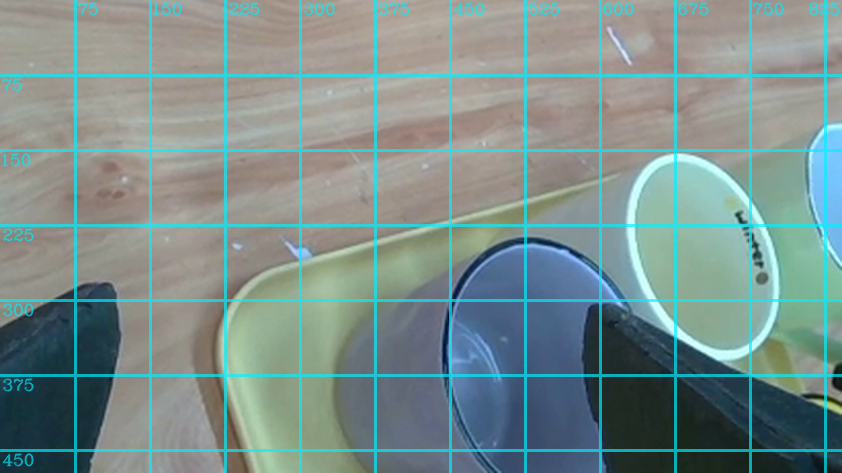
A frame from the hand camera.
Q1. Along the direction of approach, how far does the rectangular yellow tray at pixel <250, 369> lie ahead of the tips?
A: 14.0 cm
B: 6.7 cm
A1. B

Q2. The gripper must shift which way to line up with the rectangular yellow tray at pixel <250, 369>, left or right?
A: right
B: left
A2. B

